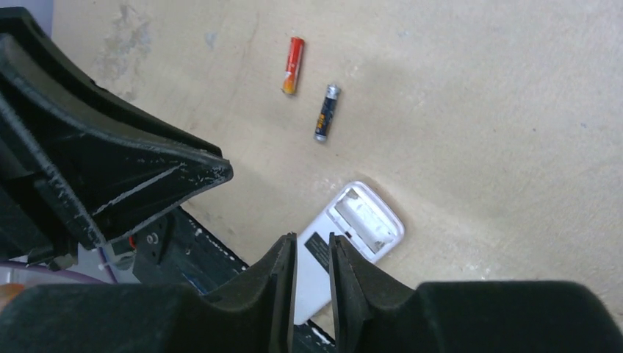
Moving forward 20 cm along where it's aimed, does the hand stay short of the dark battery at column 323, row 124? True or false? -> false
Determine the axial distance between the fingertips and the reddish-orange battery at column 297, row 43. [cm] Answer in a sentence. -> The reddish-orange battery at column 297, row 43 lies ahead of the gripper tips, along the gripper axis, by 16.3 cm.
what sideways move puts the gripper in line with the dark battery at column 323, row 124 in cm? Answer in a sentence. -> The horizontal offset in the image from the tool tip to the dark battery at column 323, row 124 is 0.7 cm right.
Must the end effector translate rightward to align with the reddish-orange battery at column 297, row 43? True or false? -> false
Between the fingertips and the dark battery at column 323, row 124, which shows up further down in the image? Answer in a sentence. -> In the image, the fingertips appear further down.
